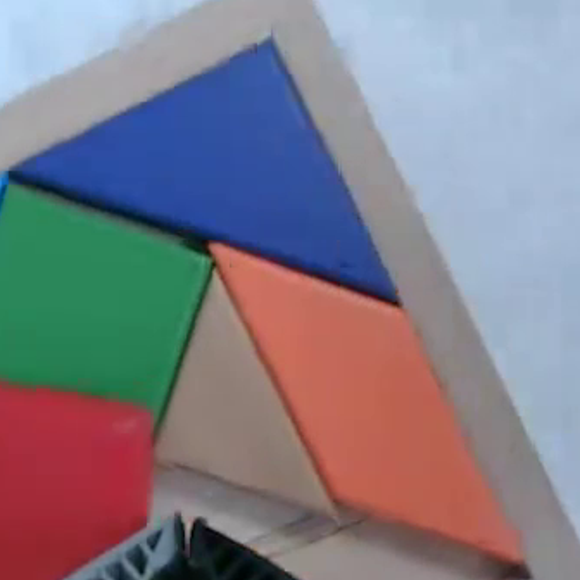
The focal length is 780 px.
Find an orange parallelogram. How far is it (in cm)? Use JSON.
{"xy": [368, 397], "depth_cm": 12.9}
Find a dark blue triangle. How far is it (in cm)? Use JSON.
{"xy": [214, 156], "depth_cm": 12.7}
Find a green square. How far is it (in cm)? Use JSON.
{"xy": [78, 302], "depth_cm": 12.7}
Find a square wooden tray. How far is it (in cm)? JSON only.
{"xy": [449, 337], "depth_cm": 13.0}
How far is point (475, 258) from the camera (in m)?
0.14
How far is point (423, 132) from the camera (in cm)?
13.5
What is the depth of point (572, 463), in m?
0.14
